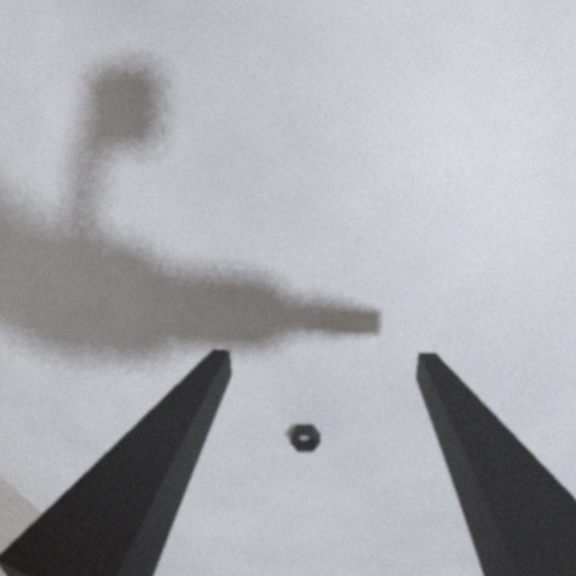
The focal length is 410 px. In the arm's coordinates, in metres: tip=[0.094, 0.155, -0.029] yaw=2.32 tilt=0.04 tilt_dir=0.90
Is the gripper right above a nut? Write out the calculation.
Nut: at (305, 444)
Going straight down, the gripper lands at: (324, 321)
Offset right in the image ≈ -0.010 m
Offset up in the image ≈ -0.082 m
Image right, in the arm's axes = (cos(yaw), sin(yaw)) = (cos(2.32), sin(2.32)) = (-0.681, 0.732)
Image up, in the arm's axes = (-sin(yaw), cos(yaw)) = (-0.732, -0.681)
Move = offset right × image right + offset up × image up = -0.010 × (-0.681, 0.732) + (-0.082) × (-0.732, -0.681) = (0.067, 0.049) m
Target = tip + move = (0.094, 0.155) + (0.067, 0.049) = (0.161, 0.204) m
Distance to move = √(0.067² + 0.049²) = 0.083 m
Lined up (within 0.02 m)? 0.083 ≥ 0.02, so no
